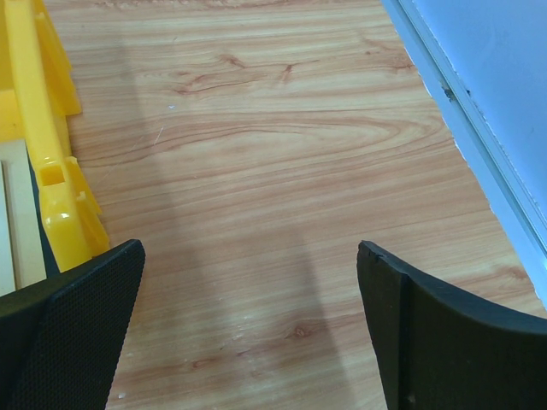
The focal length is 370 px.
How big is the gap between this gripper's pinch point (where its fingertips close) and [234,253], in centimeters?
5.1

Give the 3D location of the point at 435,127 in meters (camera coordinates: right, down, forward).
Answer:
(0.114, -0.055, 0.262)

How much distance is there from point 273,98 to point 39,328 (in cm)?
20.1

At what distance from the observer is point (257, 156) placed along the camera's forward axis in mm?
226

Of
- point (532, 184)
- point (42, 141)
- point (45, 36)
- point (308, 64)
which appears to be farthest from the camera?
point (532, 184)

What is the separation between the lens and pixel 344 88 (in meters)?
0.26

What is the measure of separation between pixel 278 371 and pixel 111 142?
0.16 meters

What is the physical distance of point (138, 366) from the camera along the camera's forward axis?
0.17 metres

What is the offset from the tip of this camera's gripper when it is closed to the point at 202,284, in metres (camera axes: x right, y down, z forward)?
(-0.027, 0.022, 0.040)

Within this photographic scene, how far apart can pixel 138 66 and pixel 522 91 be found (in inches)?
11.75

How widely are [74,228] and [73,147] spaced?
107 millimetres

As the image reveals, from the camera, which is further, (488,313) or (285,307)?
(285,307)

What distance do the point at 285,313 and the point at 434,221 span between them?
11.1 cm

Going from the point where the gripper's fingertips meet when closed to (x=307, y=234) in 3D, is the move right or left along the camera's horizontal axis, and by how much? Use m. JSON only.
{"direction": "right", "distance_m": 0.029}

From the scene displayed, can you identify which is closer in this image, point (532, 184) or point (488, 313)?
point (488, 313)

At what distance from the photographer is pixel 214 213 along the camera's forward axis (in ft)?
0.68

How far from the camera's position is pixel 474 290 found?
0.21m

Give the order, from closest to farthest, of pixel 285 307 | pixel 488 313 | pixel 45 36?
pixel 488 313
pixel 45 36
pixel 285 307

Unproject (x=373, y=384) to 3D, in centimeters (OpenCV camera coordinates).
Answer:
(5.0, 8.9, 18.3)

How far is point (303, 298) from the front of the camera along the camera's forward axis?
195 millimetres

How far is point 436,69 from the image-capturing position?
1.093 ft

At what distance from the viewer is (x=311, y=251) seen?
0.21 metres

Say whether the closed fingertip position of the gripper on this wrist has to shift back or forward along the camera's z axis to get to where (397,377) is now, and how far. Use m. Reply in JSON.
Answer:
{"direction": "back", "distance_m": 0.042}

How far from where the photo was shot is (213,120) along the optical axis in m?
0.23

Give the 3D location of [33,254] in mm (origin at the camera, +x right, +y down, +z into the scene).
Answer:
(-115, 23, 172)

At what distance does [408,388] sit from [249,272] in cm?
11.0

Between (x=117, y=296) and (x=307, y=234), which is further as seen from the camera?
(x=307, y=234)
